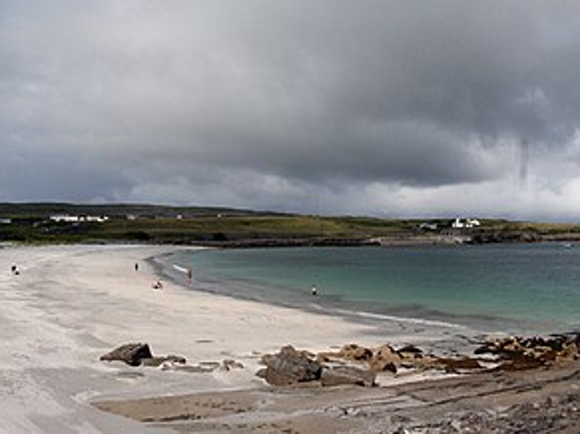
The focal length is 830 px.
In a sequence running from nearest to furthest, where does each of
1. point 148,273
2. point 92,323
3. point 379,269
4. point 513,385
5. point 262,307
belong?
point 513,385 → point 92,323 → point 262,307 → point 148,273 → point 379,269

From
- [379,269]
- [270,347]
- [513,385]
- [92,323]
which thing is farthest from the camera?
[379,269]

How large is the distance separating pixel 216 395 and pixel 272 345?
7592mm

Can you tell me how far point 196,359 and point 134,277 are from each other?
3769 cm

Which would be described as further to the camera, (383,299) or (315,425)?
(383,299)

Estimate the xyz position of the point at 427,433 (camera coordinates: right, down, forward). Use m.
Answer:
(2.09, 3.29, 12.39)

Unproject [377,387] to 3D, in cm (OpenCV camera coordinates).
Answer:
(179, 344, 1666)

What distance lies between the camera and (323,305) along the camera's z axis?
130ft

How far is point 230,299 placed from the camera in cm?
4110

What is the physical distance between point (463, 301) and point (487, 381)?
24.1 m

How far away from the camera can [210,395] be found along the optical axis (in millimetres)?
16018

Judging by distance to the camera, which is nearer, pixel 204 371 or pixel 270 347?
pixel 204 371

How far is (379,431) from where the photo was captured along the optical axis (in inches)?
507

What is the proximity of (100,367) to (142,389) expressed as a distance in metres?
2.29

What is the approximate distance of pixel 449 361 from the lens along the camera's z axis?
20.9m

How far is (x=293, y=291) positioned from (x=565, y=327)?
22.2m

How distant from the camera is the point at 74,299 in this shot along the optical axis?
1452 inches

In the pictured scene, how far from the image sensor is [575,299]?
41560mm

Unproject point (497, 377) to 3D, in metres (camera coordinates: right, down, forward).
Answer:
(4.60, 3.59, 17.91)

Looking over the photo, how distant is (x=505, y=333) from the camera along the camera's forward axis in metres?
27.6

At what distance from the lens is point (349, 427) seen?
522 inches

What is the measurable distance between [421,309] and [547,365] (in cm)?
1745

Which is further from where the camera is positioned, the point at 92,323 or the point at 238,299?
the point at 238,299
